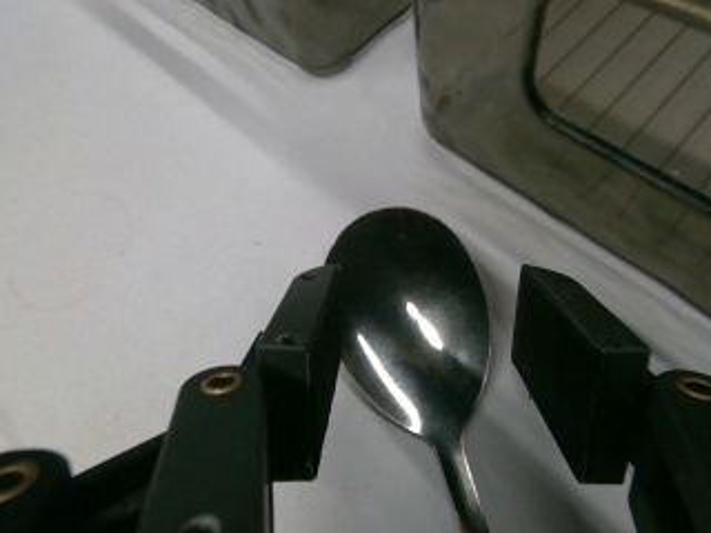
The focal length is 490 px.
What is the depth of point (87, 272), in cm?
13.9
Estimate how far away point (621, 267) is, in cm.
11.5
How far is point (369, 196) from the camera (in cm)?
13.4
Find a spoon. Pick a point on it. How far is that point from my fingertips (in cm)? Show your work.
Where the fingertips would meet: pixel (419, 295), depth ≈ 11.2 cm
Spoon: pixel (416, 320), depth ≈ 9.7 cm
Forward = object depth - fingertip depth = 9.7 - 11.2 = -1.5 cm
Right of the fingertips ≈ -0.2 cm
Down from the fingertips ≈ 0.4 cm
Straight-line distance = sqrt(forward^2 + right^2 + down^2) = sqrt((-1.5)^2 + (-0.2)^2 + 0.4^2) = 1.6 cm
